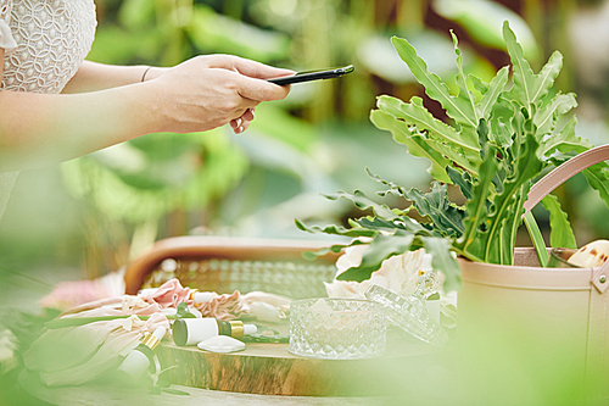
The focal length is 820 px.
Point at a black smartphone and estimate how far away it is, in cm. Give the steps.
Position in the image: (313, 76)
Edge pixels: (268, 81), (355, 68)
Size in the image = √((355 − 268)² + (81 − 68)²) = 88 px
True size ≈ 10.7 cm
Depth = focal length × true size / size in the image = 820 × 10.7 / 88 = 99.7 cm
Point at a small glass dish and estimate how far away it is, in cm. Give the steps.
Position in the image: (336, 328)
Edge pixels: (290, 327), (386, 331)
Size in the image = √((386 − 290)² + (331 − 327)²) = 96 px
True size ≈ 10.3 cm
Depth = focal length × true size / size in the image = 820 × 10.3 / 96 = 88.0 cm
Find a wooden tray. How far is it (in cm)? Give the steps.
Position in the image: (301, 371)
Edge pixels: (162, 366), (445, 363)
Size in the image = √((445 − 162)² + (366 − 363)²) = 283 px
True size ≈ 29.8 cm
Depth = focal length × true size / size in the image = 820 × 29.8 / 283 = 86.3 cm
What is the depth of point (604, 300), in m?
0.782
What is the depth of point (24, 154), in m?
0.897
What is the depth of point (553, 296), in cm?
77.7
